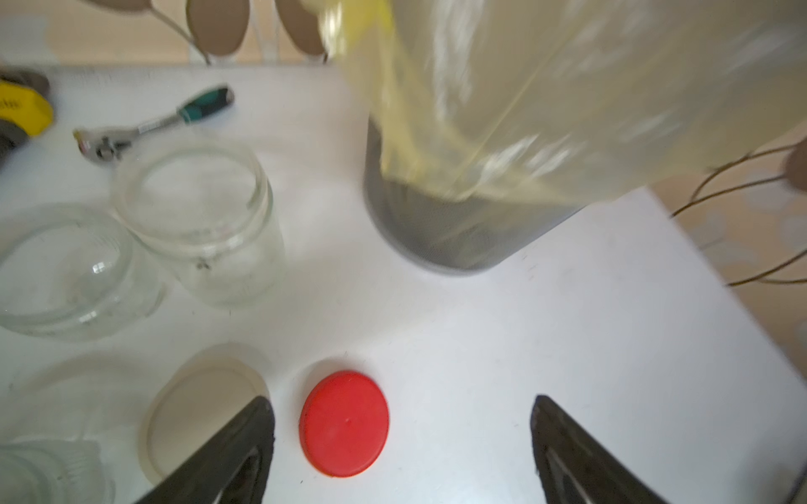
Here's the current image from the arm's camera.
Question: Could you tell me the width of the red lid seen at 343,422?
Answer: Roughly 6.9 centimetres.

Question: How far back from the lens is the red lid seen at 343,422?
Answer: Maybe 21.7 centimetres.

